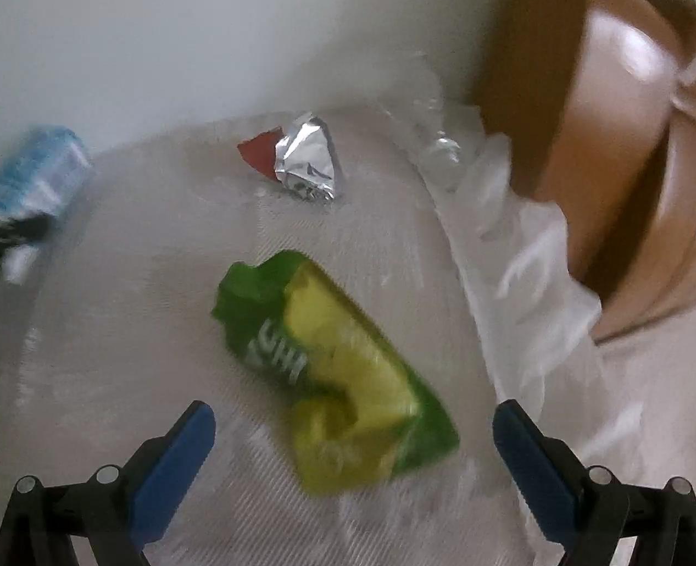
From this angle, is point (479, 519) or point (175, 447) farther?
point (479, 519)

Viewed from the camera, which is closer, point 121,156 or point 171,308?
point 171,308

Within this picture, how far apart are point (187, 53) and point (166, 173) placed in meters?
0.09

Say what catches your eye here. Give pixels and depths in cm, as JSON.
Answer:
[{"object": "foil wrapper", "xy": [307, 164], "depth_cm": 17.5}, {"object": "tan bin", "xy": [623, 156], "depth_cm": 17.5}, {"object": "pale cloth", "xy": [134, 288], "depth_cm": 16.0}, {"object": "crumpled green-yellow wrapper", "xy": [337, 370], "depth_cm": 11.8}]

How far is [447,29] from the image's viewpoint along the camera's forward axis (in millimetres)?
195

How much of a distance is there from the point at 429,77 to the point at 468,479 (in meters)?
0.27

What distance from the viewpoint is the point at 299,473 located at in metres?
0.12

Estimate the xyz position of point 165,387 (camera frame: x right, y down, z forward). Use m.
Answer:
(-0.085, 0.046, 0.135)

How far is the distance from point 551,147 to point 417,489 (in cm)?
21.0

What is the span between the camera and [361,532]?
0.351ft

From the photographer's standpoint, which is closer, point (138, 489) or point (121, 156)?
point (138, 489)

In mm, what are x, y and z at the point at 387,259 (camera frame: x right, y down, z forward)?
(21, -12, 177)

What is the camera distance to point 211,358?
0.473 feet

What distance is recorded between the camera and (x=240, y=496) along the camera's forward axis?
4.43 inches

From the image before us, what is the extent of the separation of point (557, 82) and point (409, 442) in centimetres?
21.8

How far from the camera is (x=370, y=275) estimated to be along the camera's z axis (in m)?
0.17

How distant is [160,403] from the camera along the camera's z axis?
0.13 meters

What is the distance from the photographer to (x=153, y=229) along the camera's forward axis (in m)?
0.18
